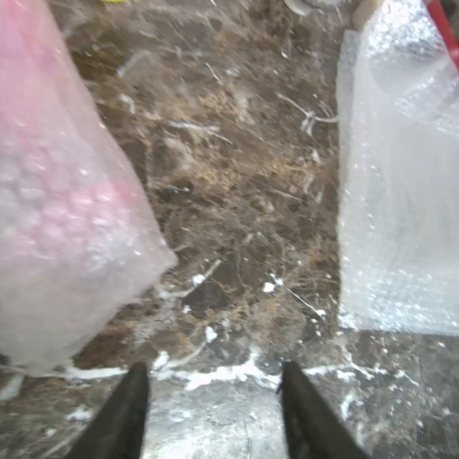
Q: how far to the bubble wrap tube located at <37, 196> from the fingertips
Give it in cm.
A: 9.9
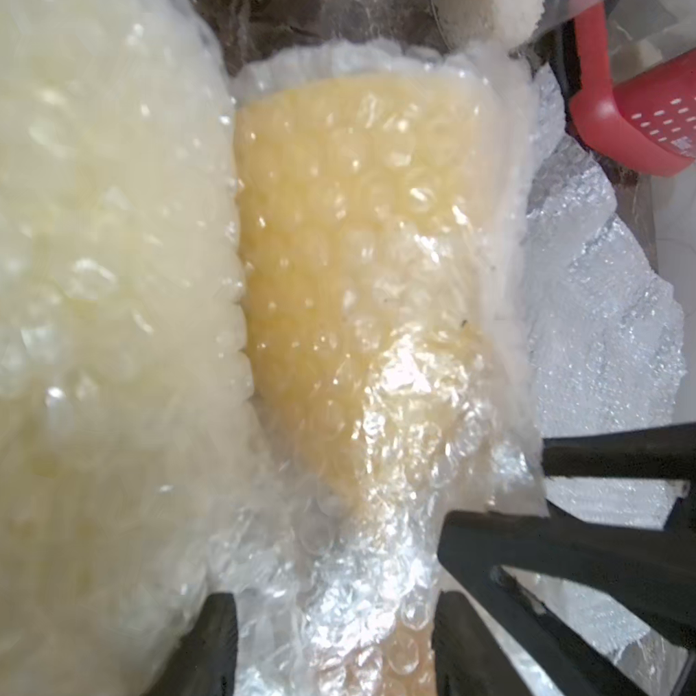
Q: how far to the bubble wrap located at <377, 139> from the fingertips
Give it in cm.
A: 9.4
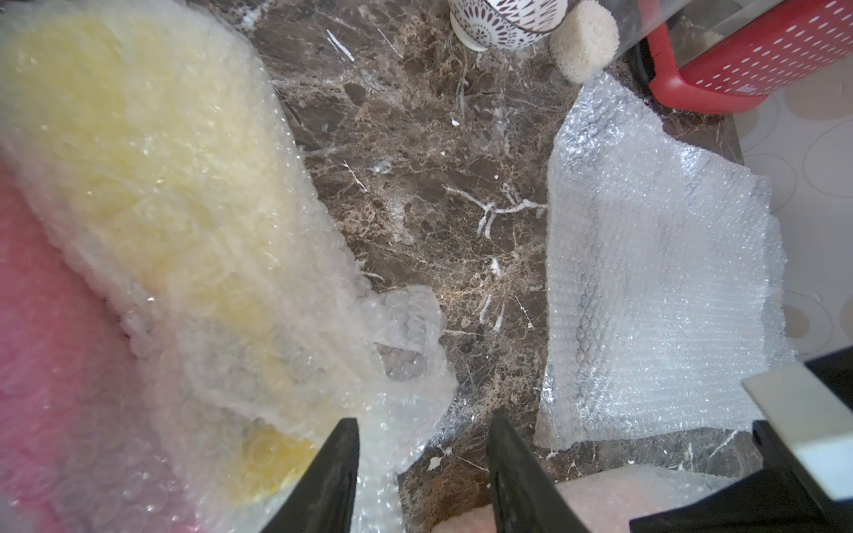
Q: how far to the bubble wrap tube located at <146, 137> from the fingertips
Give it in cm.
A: 12.7
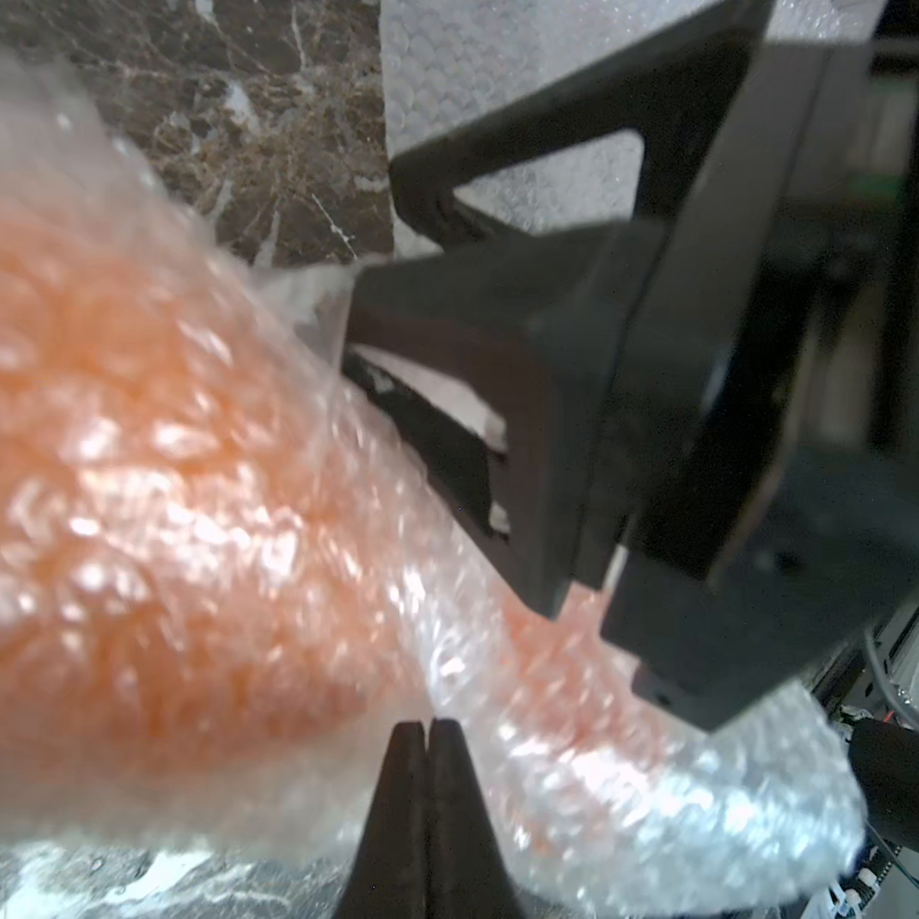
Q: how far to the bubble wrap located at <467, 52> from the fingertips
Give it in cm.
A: 23.1
